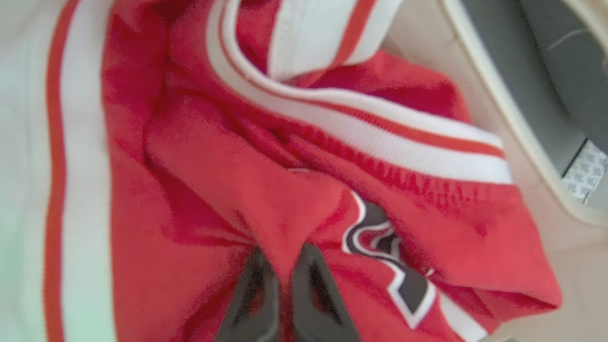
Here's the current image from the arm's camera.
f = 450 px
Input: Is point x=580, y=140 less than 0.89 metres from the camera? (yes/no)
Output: Yes.
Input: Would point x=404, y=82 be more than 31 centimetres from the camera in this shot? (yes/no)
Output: No.
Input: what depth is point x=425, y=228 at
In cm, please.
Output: 11.7 centimetres.
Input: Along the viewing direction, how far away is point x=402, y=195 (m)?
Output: 0.118 metres.
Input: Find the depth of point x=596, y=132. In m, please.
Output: 0.343 metres.
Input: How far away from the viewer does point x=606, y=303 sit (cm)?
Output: 14.8 centimetres.
